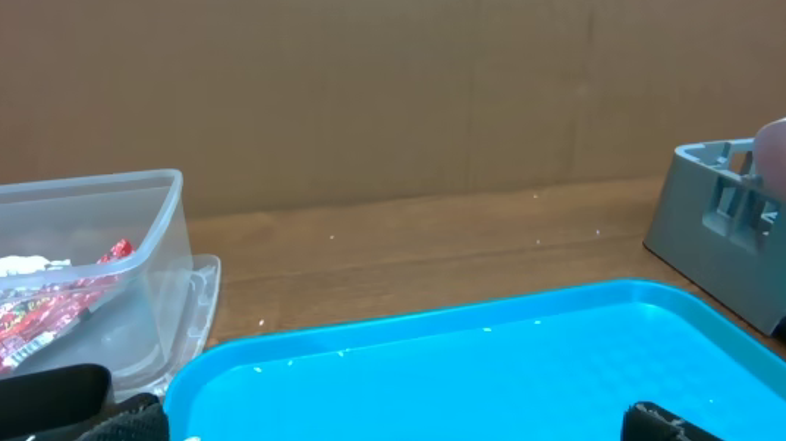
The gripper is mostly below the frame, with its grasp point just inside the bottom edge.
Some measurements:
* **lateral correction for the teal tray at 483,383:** right
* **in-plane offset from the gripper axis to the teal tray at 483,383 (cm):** 6.1 right, then 15.7 down
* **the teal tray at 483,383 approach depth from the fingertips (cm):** 18.9
